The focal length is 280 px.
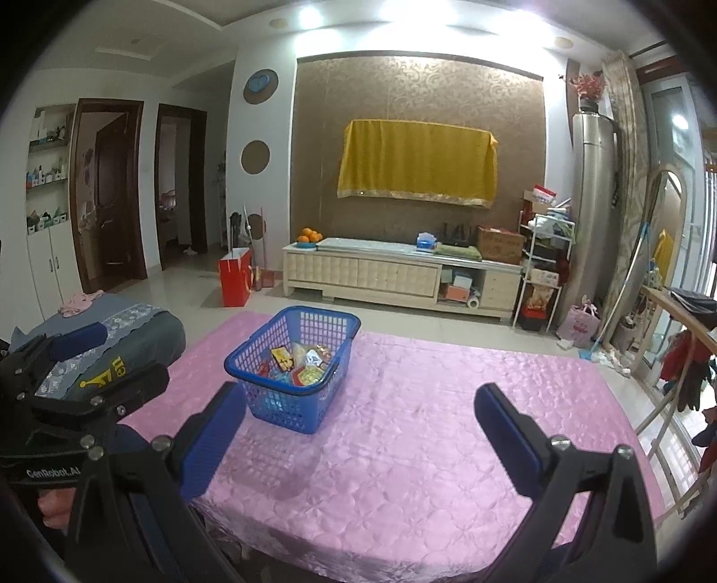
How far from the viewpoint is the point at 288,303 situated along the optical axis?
1.971 m

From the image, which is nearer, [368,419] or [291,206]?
[368,419]

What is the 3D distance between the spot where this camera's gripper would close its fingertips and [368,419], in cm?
38.7

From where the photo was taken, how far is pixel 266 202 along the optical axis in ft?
7.109

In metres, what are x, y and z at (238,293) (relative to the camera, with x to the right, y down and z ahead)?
(-0.867, -0.087, 1.841)

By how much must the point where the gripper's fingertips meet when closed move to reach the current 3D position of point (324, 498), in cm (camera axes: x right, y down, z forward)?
(-5.1, 23.9, 19.1)

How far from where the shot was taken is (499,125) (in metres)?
1.564

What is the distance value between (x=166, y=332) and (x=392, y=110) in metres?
2.054

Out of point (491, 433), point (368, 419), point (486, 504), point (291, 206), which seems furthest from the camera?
point (291, 206)

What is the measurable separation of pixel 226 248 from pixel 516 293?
3418mm

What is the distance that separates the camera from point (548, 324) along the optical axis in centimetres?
167.6

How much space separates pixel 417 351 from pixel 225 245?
3.469 m

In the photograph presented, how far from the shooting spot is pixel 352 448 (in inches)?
16.17

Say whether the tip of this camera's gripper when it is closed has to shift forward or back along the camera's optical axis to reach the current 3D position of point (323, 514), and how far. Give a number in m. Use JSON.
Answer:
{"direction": "forward", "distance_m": 0.164}

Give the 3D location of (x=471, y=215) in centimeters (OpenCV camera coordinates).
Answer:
(85.9, -68.2, 190.0)

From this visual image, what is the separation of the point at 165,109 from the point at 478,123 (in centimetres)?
335.9

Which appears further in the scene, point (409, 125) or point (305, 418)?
point (409, 125)

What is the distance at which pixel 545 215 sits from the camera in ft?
4.739

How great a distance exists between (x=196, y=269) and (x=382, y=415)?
9.696 ft

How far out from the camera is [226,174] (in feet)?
6.974

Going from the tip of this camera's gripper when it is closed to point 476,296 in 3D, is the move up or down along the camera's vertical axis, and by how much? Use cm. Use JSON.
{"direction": "up", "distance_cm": 9.6}

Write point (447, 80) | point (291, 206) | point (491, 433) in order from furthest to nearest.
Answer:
point (291, 206) > point (447, 80) > point (491, 433)

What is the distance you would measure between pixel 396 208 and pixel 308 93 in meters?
1.275

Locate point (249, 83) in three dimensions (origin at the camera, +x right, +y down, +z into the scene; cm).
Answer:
(-99.2, -201.9, 173.7)

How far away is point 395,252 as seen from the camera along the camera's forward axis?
1792 millimetres

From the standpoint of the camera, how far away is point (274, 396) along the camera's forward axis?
1.292ft
